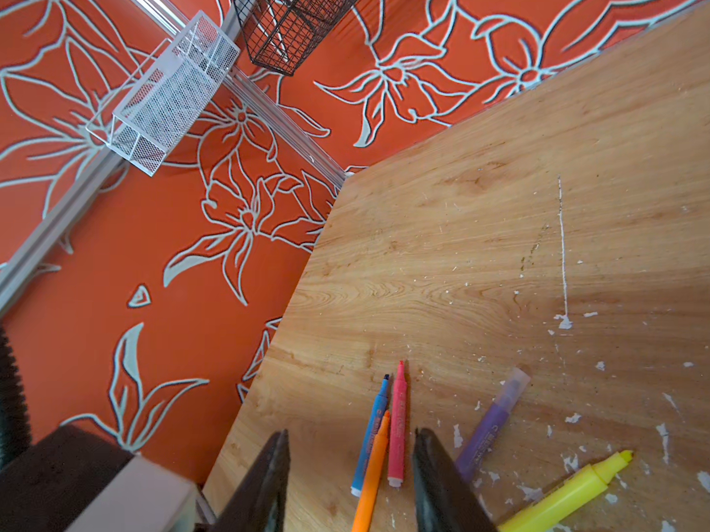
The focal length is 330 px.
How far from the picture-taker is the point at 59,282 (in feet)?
1.790

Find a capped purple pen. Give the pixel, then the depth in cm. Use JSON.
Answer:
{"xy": [491, 427], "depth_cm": 29.4}

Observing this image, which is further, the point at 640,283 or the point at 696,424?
the point at 640,283

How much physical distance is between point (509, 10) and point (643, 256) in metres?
0.378

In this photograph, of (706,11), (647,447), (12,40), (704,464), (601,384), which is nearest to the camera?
(704,464)

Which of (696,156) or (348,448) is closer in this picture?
(696,156)

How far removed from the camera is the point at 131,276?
23.95 inches

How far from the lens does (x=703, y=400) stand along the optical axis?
0.218 m

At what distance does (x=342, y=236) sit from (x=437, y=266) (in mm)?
304

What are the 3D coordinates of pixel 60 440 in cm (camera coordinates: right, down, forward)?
(-8.4, 4.6, 9.5)

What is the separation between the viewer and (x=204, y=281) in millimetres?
687

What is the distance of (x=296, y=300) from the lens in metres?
0.725

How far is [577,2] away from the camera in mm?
428

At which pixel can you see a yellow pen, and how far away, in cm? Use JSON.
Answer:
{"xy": [565, 499], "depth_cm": 23.4}

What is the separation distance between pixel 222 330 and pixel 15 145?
445 millimetres

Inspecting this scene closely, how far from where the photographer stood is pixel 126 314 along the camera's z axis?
1.968 feet

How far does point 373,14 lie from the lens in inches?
21.11

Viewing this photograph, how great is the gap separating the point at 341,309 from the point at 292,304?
0.185m

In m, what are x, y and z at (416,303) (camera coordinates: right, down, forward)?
(0.083, 0.047, 0.453)
